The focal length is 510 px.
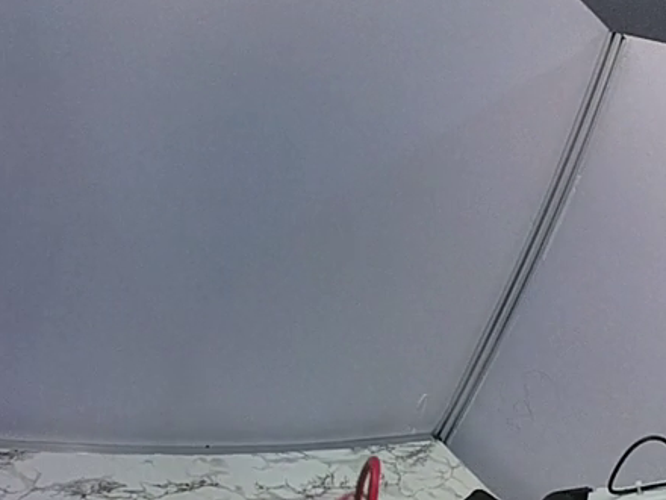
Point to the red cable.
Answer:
(373, 482)

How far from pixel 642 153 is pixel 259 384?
793 mm

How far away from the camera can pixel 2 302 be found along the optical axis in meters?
0.55

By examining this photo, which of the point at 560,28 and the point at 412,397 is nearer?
the point at 560,28

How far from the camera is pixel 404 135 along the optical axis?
2.424 feet

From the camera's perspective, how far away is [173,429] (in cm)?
74.0

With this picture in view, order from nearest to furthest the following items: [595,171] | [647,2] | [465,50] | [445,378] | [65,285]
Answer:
1. [65,285]
2. [465,50]
3. [595,171]
4. [445,378]
5. [647,2]

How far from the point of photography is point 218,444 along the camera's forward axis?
786 millimetres

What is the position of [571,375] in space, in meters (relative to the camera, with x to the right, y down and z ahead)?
(0.447, 0.233, 0.869)

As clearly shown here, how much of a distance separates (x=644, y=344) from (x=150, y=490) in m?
0.82

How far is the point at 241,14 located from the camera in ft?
1.84

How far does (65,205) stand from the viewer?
550 mm

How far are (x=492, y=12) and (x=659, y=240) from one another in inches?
18.93

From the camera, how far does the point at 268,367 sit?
30.85 inches

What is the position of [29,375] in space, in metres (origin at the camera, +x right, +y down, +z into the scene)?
(-0.412, 0.163, 0.595)

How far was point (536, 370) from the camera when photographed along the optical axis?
935 millimetres

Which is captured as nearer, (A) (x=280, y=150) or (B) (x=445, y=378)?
(A) (x=280, y=150)

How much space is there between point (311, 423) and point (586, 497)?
0.53 metres
